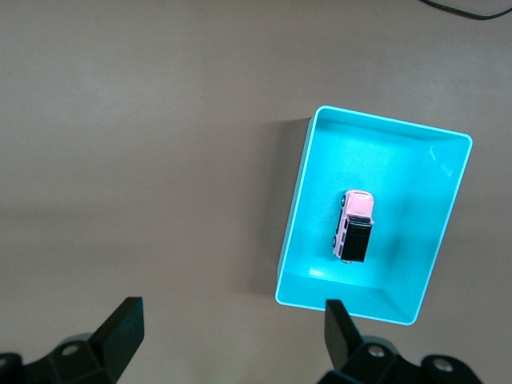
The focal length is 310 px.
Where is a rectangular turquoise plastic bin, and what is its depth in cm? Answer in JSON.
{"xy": [410, 164], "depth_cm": 55.9}
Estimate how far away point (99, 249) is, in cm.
59.1
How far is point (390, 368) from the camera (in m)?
0.097
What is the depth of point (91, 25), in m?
0.518
